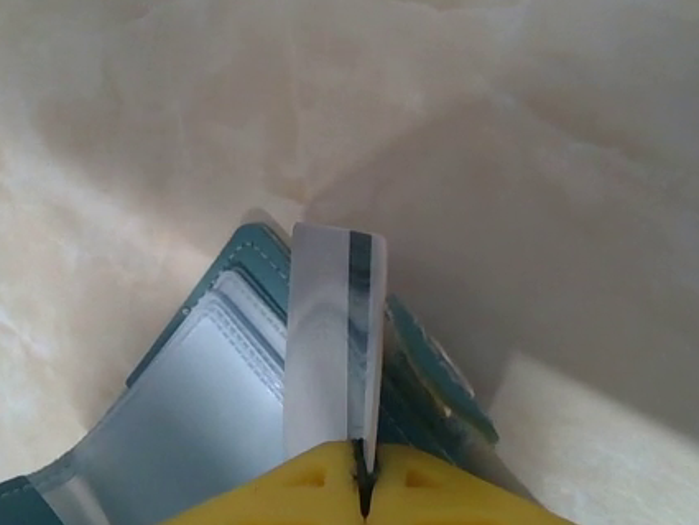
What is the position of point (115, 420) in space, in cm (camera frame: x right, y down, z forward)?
(-5.8, 3.9, 16.3)

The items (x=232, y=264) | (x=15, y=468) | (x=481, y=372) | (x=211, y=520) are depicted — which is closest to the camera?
(x=211, y=520)

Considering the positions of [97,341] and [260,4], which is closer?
[260,4]

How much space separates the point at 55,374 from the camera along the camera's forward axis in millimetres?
179

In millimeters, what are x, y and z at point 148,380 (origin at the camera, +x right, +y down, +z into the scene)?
(-47, 28, 155)

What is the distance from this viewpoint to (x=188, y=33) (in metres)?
0.140

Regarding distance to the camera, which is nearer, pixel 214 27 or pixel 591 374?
pixel 591 374

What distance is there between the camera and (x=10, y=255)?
0.596ft

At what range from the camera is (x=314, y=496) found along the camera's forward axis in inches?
2.96

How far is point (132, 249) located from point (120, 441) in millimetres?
48

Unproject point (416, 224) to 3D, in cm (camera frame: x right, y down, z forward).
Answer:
(1.3, -0.7, 12.0)

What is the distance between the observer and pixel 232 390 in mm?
141

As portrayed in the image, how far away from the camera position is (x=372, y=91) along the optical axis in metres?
0.121

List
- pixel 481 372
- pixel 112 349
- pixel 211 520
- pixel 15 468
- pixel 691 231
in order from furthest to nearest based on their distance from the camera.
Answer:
1. pixel 15 468
2. pixel 112 349
3. pixel 481 372
4. pixel 691 231
5. pixel 211 520

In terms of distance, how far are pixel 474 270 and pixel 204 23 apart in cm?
7.8

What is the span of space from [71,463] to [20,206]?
0.229 feet

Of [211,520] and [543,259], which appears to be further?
[543,259]

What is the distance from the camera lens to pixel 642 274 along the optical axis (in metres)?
0.102

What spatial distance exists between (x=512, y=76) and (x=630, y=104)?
2.0 cm

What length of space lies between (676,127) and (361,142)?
5.5 cm

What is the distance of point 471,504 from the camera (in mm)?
73

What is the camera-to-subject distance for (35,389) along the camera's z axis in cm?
18.4
